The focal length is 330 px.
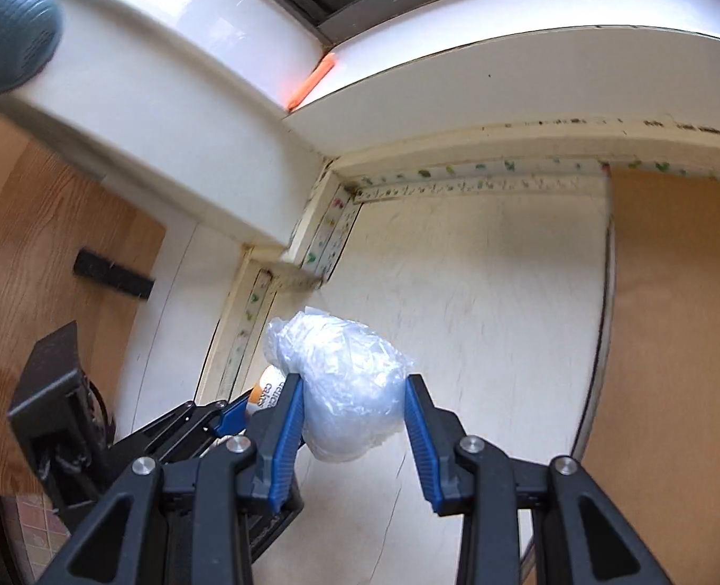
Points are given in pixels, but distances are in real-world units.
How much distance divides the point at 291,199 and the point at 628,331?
295 mm

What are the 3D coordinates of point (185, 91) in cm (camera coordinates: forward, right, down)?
(20.4, -14.5, -17.0)

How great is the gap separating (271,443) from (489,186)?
0.237 meters

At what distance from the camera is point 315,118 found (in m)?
0.261

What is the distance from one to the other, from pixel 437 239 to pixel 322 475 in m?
0.213

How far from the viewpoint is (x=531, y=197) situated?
8.21 inches

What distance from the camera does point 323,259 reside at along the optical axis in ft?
1.035

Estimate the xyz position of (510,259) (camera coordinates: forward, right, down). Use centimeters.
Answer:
(20.5, 10.3, -2.3)

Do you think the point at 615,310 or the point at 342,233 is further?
the point at 342,233

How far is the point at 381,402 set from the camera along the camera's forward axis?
0.116 metres

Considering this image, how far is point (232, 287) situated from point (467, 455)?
1.099ft

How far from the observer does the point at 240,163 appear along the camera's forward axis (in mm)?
258

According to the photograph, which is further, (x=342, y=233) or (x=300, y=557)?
(x=342, y=233)

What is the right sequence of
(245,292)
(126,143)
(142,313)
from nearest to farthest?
(126,143)
(142,313)
(245,292)

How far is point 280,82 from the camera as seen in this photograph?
255 millimetres

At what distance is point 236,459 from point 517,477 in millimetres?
74

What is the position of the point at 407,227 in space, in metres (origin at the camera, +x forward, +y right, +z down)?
(0.275, 0.041, -0.056)

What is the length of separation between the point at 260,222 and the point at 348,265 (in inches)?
3.59

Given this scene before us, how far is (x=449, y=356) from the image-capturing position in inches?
8.25

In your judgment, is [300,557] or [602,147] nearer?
[602,147]

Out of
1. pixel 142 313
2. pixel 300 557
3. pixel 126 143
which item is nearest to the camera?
pixel 126 143

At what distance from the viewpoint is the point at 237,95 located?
23.9cm

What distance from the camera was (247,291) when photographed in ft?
1.181
